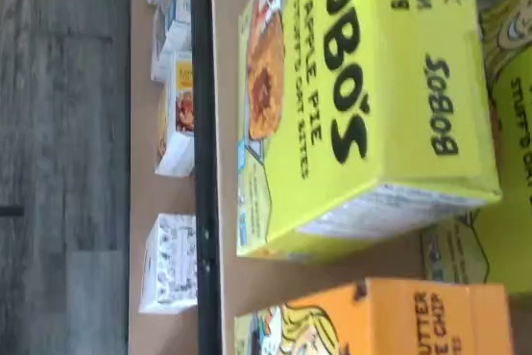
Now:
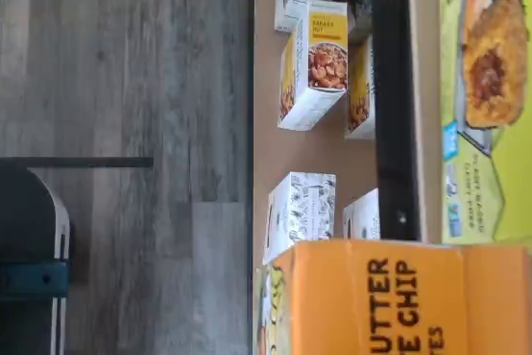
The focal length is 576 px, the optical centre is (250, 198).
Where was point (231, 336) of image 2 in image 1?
out of view
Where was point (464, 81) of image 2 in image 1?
[249, 99]
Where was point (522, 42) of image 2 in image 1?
[281, 58]
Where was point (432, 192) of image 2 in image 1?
[230, 205]
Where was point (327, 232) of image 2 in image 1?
[196, 273]
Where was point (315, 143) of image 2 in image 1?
[192, 189]
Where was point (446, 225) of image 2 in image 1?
[238, 235]
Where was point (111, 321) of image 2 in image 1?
out of view
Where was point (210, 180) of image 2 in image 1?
[86, 228]
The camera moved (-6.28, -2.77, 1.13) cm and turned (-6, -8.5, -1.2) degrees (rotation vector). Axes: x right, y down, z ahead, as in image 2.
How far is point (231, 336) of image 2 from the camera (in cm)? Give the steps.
Match in image 1: out of view, so can't triangulate
Depth: about 99.8 cm
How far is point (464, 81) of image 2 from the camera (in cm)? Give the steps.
Match in image 1: (249, 99)
Lens distortion: small
With the camera's turn undone = (249, 99) rotated by (6, 8.5, 1.2) degrees = (339, 35)
Shift in x = 339 - 464 = -125 px
Pixels from centre = 339 - 250 = 89 px
Depth = (focal length * move right - pixels from centre * move ahead) / shift = (576 * (-6.28) - 89 * 1.13) / (-125) = (-3617.28 - 100.57) / (-125) = -3717.85 / (-125) = 29.7 cm
